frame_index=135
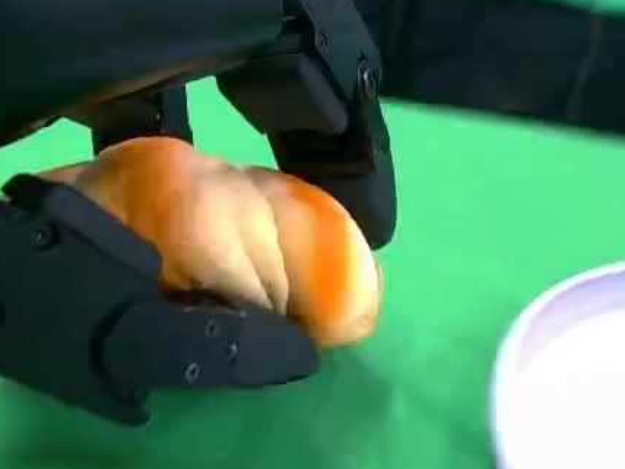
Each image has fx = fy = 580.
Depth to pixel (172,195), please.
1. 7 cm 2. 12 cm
2
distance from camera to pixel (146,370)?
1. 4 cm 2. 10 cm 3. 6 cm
2
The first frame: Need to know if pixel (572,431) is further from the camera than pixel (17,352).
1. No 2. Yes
2
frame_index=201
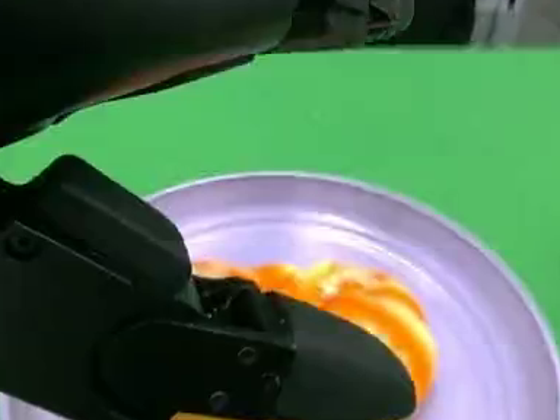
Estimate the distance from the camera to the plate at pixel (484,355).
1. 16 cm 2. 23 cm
2
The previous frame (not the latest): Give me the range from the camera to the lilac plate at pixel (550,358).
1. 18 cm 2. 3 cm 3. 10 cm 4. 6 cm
1
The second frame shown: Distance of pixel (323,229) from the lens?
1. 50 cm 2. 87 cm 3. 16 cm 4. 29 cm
4
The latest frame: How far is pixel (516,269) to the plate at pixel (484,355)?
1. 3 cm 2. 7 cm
2
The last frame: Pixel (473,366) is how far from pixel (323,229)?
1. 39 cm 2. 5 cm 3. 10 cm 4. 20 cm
3
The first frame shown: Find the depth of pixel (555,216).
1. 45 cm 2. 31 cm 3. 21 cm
2
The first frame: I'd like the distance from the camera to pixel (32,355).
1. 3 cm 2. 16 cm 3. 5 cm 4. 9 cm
4
